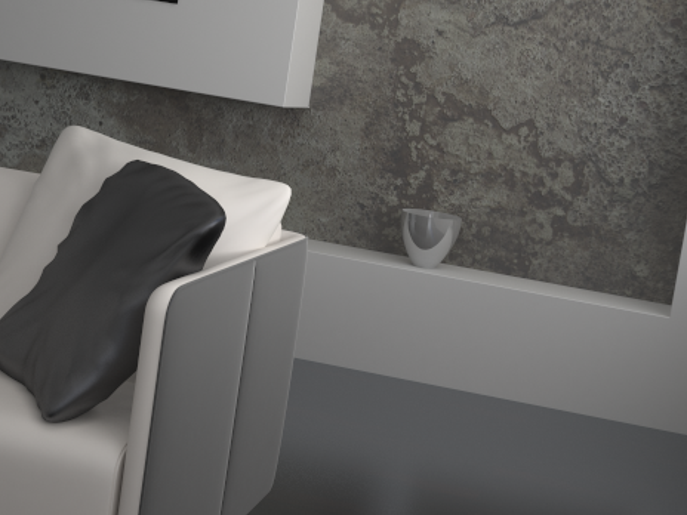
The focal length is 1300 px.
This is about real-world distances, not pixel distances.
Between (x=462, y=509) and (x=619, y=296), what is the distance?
155cm

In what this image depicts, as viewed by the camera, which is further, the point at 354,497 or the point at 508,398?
the point at 508,398

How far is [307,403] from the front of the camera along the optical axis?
162 inches

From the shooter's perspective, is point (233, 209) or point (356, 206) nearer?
point (233, 209)

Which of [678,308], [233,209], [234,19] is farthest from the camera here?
[234,19]

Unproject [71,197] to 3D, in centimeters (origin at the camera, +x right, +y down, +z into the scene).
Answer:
(-56, -13, 283)

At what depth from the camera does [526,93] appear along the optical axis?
4.65 m

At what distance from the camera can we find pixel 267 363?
285 cm

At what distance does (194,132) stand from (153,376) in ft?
9.42

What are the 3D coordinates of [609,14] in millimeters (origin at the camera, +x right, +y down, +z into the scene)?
(940, -866, 4534)

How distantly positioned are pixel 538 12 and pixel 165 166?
7.15ft

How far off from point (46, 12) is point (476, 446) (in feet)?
7.38

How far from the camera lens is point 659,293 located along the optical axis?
4591 millimetres

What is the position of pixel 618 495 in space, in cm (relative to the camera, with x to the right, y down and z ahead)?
(76, 66, 359)

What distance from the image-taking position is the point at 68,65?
4823 millimetres

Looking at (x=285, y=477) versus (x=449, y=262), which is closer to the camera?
(x=285, y=477)

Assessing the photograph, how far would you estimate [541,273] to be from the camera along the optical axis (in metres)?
4.70

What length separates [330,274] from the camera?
4.63 metres

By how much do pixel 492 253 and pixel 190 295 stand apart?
2.57 m

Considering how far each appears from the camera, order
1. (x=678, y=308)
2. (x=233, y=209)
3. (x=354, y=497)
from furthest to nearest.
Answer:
(x=678, y=308)
(x=354, y=497)
(x=233, y=209)

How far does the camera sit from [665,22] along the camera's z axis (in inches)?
177

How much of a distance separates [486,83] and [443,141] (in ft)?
0.86

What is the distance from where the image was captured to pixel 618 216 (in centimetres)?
460
